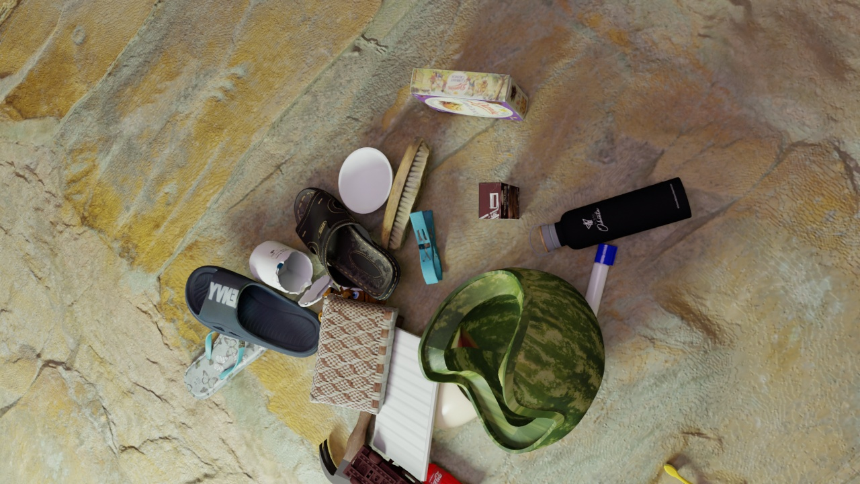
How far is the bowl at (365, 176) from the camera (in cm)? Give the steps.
Edge pixels: (365, 147), (365, 214)
True size across the view ≈ 11.3 cm
Apparent size = 214 - 147 = 67 px
Focal length ≈ 620 px
Distance = focal length × true size / apparent size = 620 × 11.3 / 67 = 104.6 cm
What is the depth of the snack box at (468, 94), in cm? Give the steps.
Edge pixels: (409, 88), (528, 99)
True size across the view ≈ 18.1 cm
Apparent size = √((528 - 409)² + (99 - 88)²) = 120 px
Distance = focal length × true size / apparent size = 620 × 18.1 / 120 = 93.5 cm
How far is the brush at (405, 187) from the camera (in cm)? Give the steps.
Edge pixels: (421, 138), (386, 248)
True size across the view ≈ 19.0 cm
Apparent size = √((421 - 386)² + (248 - 138)²) = 115 px
Distance = focal length × true size / apparent size = 620 × 19.0 / 115 = 102.4 cm
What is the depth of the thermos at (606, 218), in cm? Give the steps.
Edge pixels: (540, 239), (687, 195)
True size across the view ≈ 22.7 cm
Apparent size = √((687 - 540)² + (239 - 195)²) = 153 px
Distance = focal length × true size / apparent size = 620 × 22.7 / 153 = 92.0 cm
